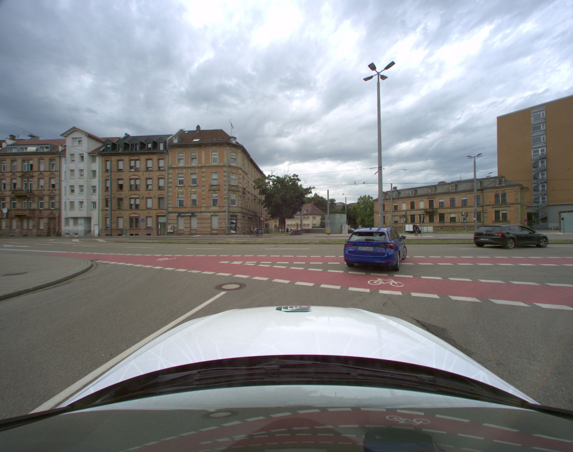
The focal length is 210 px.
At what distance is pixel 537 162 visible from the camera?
211 ft

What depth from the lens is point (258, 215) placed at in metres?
51.7

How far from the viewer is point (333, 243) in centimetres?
1667

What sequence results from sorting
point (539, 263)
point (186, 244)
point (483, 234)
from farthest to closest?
point (186, 244) > point (483, 234) > point (539, 263)

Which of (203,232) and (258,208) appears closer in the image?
(203,232)

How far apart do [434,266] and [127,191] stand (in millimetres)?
45146

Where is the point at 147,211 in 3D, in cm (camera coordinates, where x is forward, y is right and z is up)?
(3679, -2462, 232)

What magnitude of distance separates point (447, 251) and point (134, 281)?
1417cm

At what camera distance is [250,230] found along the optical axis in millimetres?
44668

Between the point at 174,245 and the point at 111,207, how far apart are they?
2979 cm

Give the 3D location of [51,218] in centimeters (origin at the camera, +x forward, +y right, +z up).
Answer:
(3844, -4286, 109)

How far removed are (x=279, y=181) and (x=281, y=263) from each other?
27260 mm

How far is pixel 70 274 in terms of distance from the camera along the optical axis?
23.7 feet

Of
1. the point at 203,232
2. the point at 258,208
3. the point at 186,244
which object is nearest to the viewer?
the point at 186,244

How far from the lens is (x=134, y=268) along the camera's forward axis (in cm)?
863

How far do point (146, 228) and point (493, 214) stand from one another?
76393 mm

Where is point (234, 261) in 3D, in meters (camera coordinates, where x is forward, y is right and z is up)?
(9.38, -2.45, -1.59)

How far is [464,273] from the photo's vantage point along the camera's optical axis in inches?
263

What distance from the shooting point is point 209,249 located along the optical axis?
14.8 m

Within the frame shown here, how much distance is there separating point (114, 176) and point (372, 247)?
46109 mm

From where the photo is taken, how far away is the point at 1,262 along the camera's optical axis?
9892mm

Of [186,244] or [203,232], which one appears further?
[203,232]

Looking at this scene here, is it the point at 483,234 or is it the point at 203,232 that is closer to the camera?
the point at 483,234
